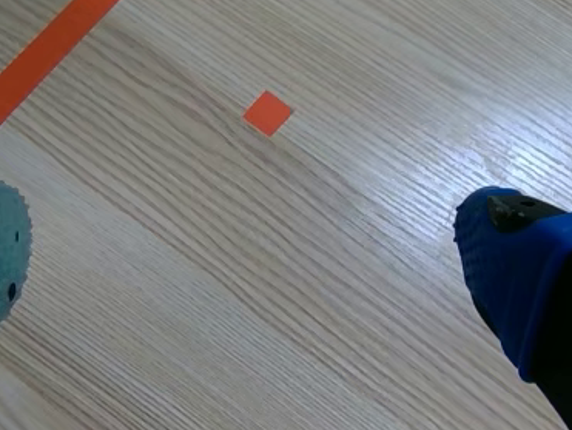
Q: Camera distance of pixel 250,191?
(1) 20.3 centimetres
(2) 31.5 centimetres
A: 2
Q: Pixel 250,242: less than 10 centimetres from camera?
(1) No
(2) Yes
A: 1
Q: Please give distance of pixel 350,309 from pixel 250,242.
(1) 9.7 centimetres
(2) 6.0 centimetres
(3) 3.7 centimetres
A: 2
